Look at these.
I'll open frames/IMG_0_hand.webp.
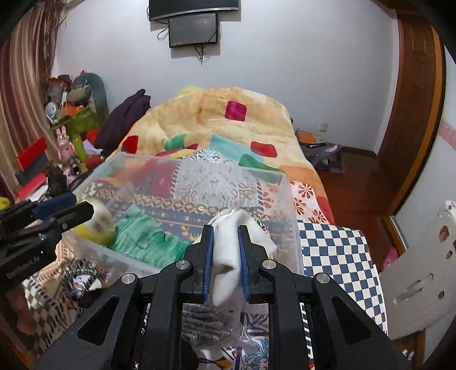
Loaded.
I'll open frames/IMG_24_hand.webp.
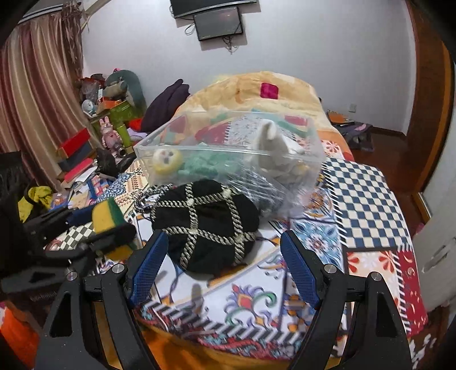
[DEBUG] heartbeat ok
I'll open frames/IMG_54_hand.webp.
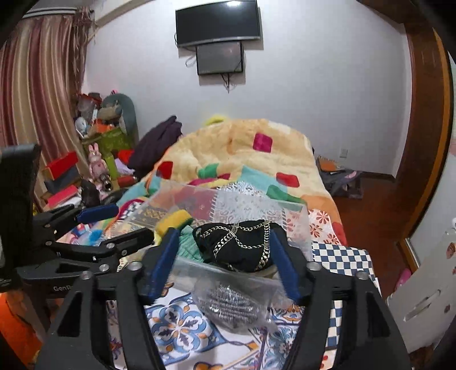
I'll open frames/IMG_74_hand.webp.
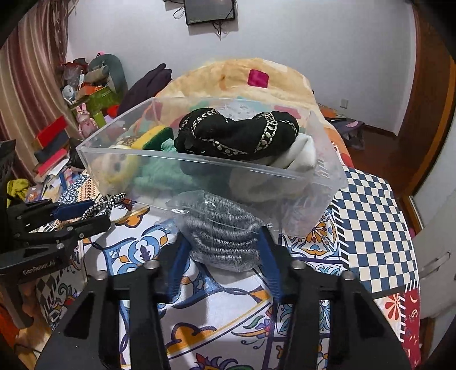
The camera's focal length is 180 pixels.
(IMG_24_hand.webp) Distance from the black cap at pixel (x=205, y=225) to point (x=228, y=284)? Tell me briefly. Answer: roughly 2.5in
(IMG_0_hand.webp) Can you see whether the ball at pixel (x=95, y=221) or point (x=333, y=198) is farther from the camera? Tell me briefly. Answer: Point (x=333, y=198), I'd say.
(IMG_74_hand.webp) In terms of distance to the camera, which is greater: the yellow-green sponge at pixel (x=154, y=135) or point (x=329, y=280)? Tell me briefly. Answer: That's the yellow-green sponge at pixel (x=154, y=135).
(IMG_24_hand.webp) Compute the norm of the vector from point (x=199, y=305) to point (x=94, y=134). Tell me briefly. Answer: Looks like 78.2in.
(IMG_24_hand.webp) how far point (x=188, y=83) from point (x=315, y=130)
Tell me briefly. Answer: Around 64.3in.
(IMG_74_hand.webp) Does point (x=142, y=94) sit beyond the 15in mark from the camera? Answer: Yes.
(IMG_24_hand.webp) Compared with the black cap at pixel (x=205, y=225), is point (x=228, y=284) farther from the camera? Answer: No.
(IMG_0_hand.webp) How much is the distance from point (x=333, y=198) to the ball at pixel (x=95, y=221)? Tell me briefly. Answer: Straight line: 52.1in.
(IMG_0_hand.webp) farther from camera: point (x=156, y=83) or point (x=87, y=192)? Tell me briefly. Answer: point (x=156, y=83)
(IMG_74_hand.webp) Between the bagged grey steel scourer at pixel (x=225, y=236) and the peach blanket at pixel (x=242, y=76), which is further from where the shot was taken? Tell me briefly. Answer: The farther one is the peach blanket.
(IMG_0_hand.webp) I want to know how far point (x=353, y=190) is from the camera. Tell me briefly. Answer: Around 45.4in.
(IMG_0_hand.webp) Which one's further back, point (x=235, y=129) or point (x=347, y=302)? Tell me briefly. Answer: Looks like point (x=235, y=129).
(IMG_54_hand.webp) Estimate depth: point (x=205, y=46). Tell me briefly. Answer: It's about 43.7in away.
